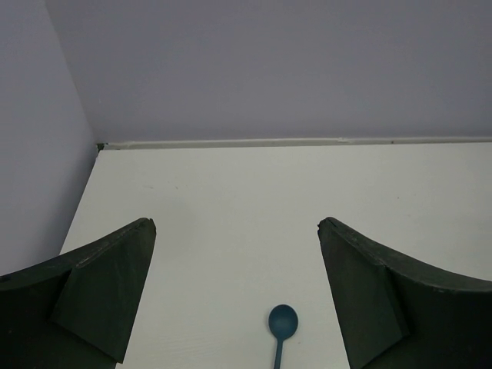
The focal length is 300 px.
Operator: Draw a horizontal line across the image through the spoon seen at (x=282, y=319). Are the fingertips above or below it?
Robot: above
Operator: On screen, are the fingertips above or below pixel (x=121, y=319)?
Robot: above
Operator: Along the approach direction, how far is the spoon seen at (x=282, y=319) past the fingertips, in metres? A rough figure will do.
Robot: about 0.04m
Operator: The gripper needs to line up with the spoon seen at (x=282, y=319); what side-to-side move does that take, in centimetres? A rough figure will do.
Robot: right: 5cm
